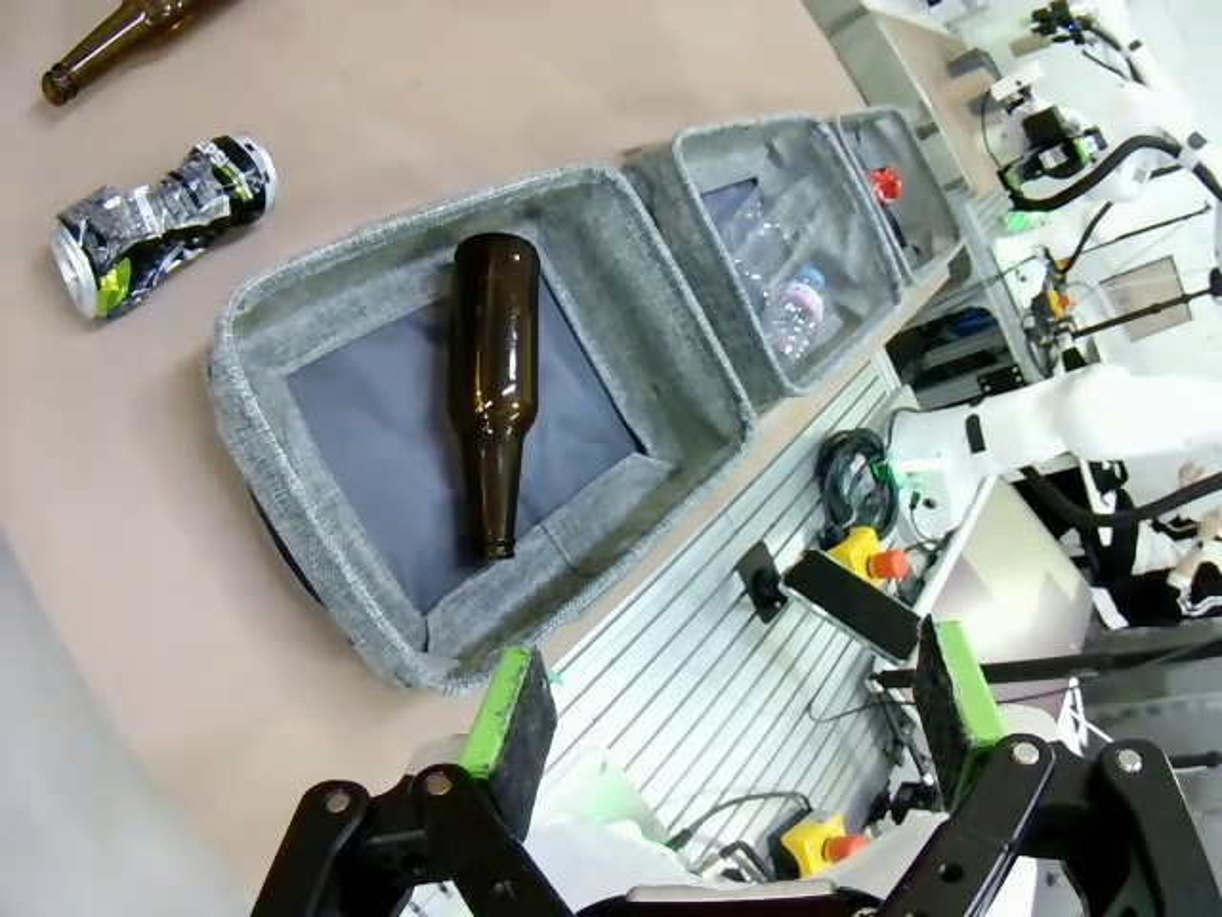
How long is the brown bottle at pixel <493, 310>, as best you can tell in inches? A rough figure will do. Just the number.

8

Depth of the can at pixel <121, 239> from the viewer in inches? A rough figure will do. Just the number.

11

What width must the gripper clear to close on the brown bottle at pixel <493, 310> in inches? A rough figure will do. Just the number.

2

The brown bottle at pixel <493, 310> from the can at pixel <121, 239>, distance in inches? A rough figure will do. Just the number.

9

